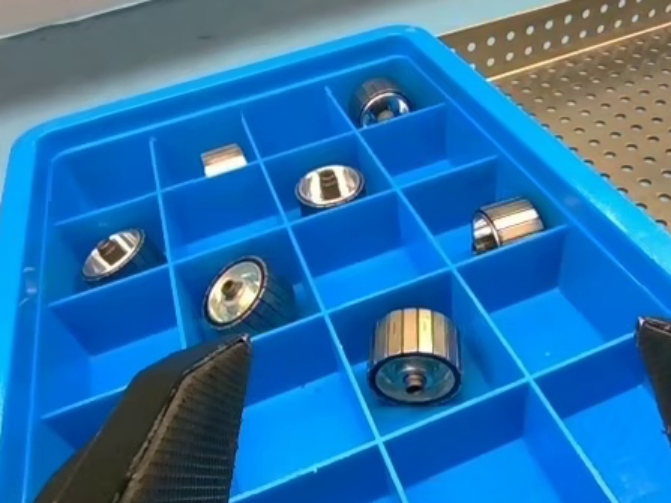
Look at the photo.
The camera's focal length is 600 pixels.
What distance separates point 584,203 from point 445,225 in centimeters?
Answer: 7.7 cm
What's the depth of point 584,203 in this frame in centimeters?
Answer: 20.4 cm
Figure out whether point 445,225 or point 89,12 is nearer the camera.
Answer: Point 445,225
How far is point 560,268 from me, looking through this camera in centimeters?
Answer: 22.9 cm
